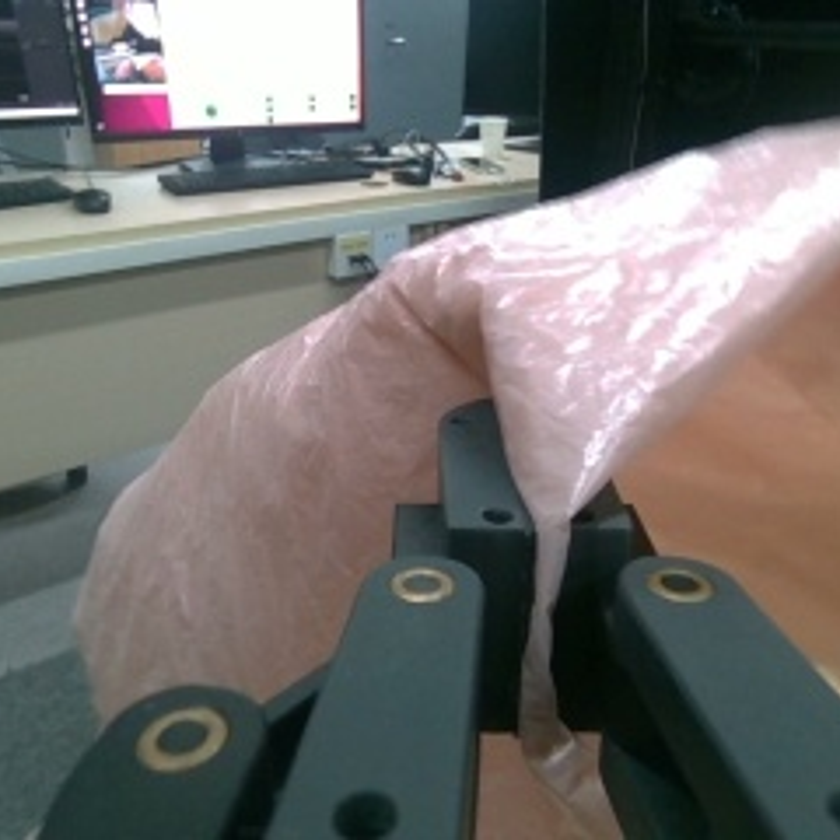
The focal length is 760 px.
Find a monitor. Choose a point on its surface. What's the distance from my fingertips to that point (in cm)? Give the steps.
Where the fingertips would meet: at (500, 463), depth ≈ 11.2 cm
Monitor: at (218, 71), depth ≈ 154.7 cm
Ahead = object depth - fingertip depth = 154.7 - 11.2 = 143.5 cm
Right of the fingertips ≈ -43.9 cm
Down from the fingertips ≈ -71.7 cm
Straight-line distance = sqrt(ahead^2 + right^2 + down^2) = sqrt(143.5^2 + (-43.9)^2 + (-71.7)^2) = 166.3 cm
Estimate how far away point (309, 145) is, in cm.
183.6
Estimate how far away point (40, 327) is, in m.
1.209
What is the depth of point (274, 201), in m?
1.441
